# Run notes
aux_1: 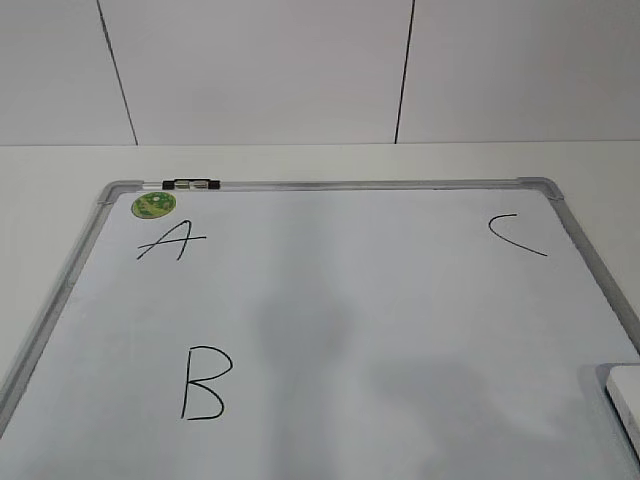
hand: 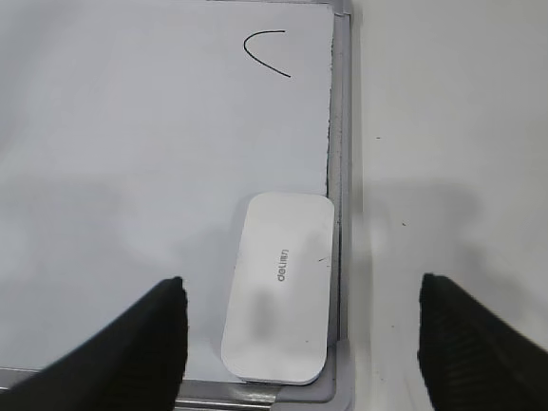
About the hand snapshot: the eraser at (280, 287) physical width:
0.062 m.
